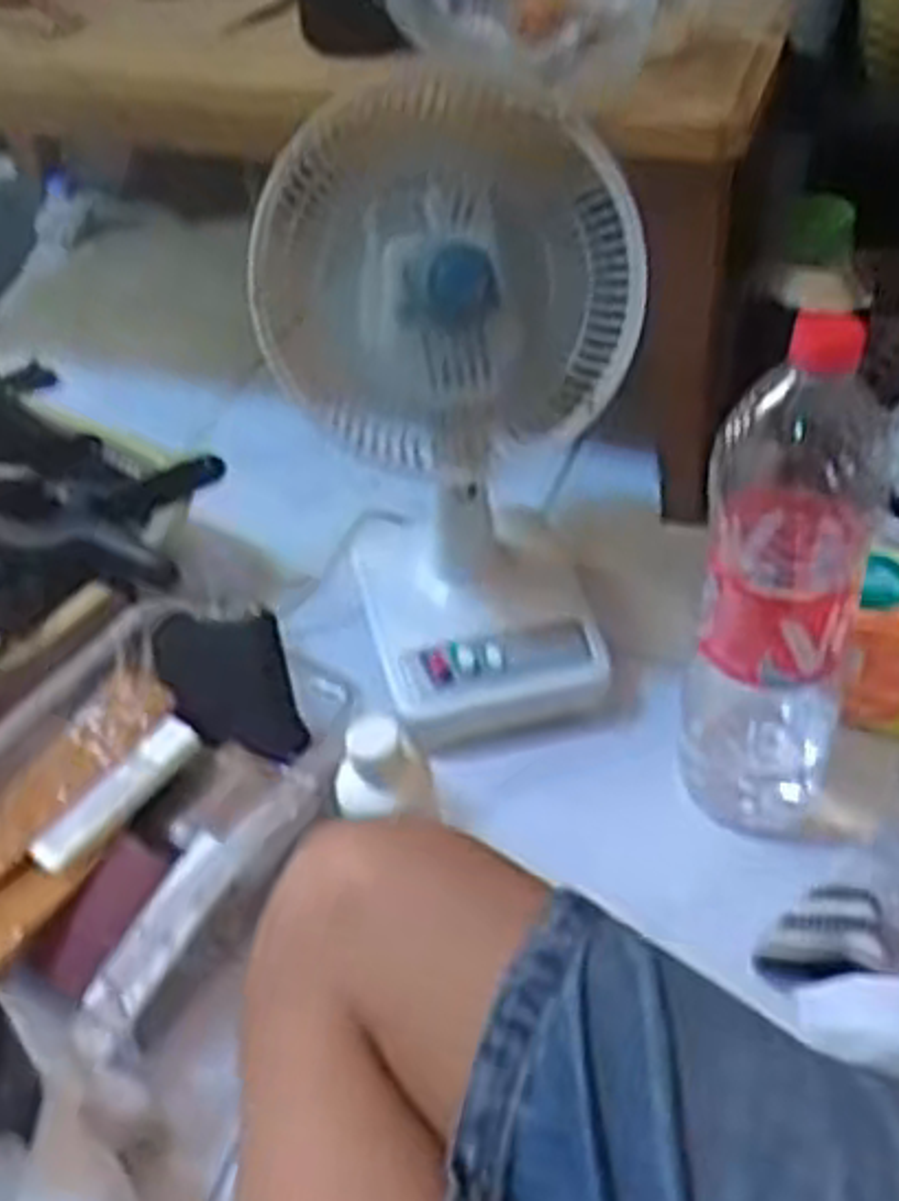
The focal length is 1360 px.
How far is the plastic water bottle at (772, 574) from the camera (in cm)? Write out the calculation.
Endpoints: (829, 310), (728, 827)
True span ≈ 28.1 cm
Span in the image = √((829 − 728)² + (827 − 310)²) = 527 px
Depth = focal length × true span ÷ span in the image = 1360 × 28.1 ÷ 527 = 72.5 cm
